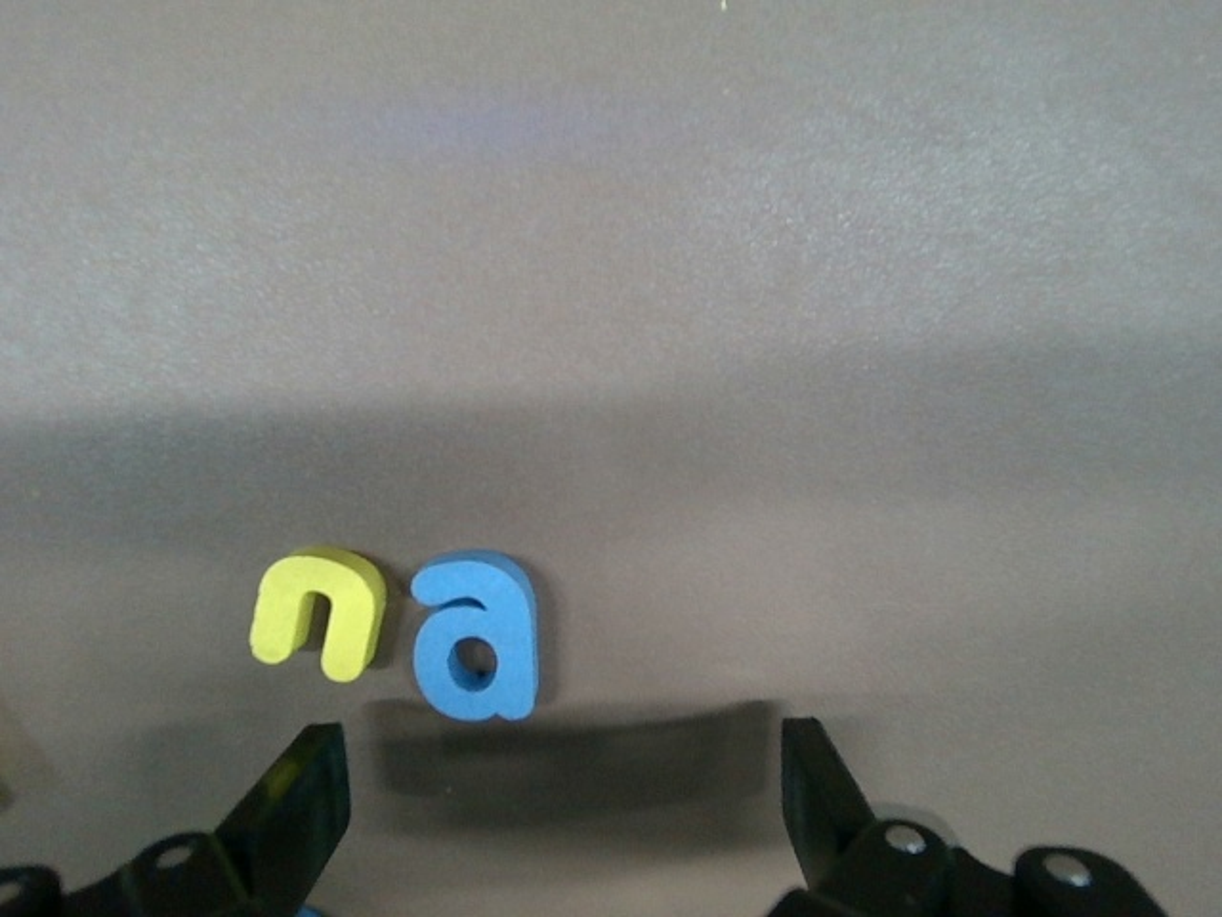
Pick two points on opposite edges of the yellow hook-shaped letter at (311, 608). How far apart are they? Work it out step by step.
Physical size ≈ 2.4 cm
Edge pixels: (257, 595), (378, 625)
Size in the image = √((378 - 257)² + (625 - 595)²) = 125 px
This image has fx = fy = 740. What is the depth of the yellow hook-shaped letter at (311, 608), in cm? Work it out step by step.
Distance from the camera = focal length × physical size / size in the image = 740 × 2.4 / 125 = 14.2 cm
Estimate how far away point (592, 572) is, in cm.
15.1
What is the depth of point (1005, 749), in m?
0.155
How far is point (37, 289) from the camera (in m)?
0.144
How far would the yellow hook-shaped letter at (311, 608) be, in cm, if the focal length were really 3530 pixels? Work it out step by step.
Distance from the camera = focal length × physical size / size in the image = 3530 × 2.4 / 125 = 67.8 cm
